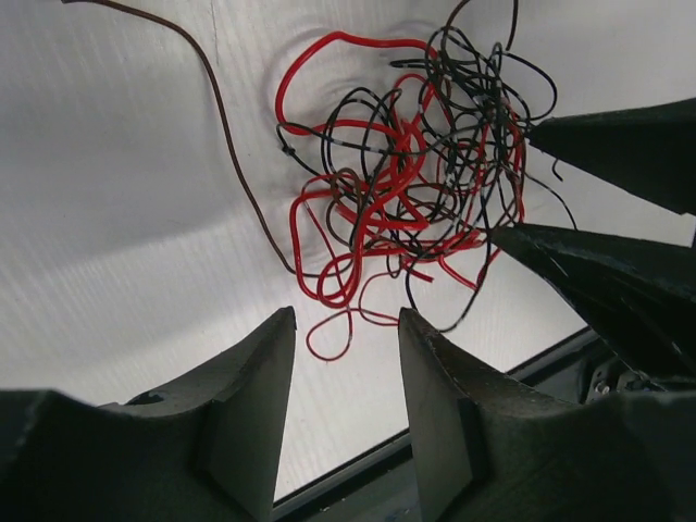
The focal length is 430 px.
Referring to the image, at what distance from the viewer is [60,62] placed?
0.129 meters

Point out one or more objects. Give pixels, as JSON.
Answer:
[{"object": "cables", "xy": [404, 185]}]

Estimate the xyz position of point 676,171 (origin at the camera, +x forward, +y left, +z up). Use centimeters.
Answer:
(14.7, -11.6, 3.5)

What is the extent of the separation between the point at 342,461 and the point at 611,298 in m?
0.228

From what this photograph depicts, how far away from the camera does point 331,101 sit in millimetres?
172

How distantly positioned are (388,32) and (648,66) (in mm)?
178

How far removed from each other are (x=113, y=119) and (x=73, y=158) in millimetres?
19

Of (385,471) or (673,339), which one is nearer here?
(673,339)

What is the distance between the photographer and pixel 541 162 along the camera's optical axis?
246mm

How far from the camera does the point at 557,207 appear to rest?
0.272m

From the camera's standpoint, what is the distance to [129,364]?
7.51 inches

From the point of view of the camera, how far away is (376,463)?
32.6 cm

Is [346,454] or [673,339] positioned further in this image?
[346,454]

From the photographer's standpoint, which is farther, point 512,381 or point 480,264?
point 480,264

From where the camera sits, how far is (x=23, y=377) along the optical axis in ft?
0.566

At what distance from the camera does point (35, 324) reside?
164 millimetres

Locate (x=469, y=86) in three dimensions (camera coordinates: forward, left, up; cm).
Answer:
(19.2, -5.6, 8.3)

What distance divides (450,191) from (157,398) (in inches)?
7.19
